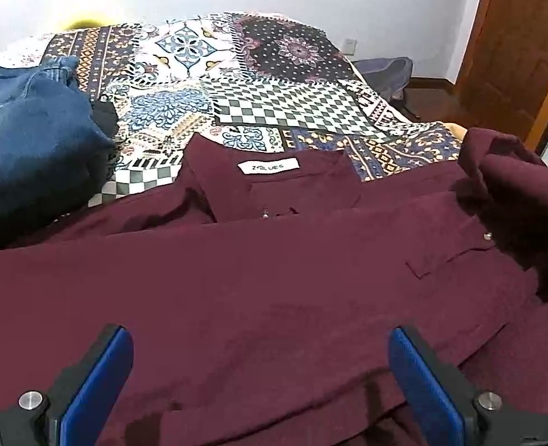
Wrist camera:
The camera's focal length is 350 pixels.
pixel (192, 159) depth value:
11.5 inches
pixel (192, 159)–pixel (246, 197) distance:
2.3 inches
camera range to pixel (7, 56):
17.6 inches
